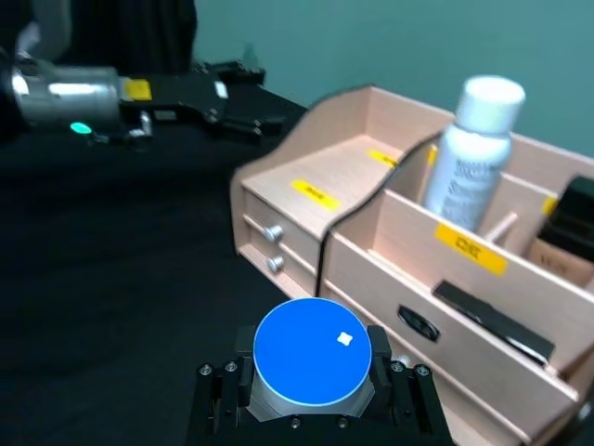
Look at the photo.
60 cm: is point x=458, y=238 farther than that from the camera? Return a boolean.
false

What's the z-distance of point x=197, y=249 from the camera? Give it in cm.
Looks like 37.5 cm.

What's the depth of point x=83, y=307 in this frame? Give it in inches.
It's 12.3 in away.

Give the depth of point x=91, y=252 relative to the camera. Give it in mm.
I'd estimate 365 mm.

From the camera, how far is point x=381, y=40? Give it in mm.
Close to 541 mm.

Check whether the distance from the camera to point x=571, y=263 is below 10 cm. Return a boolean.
false

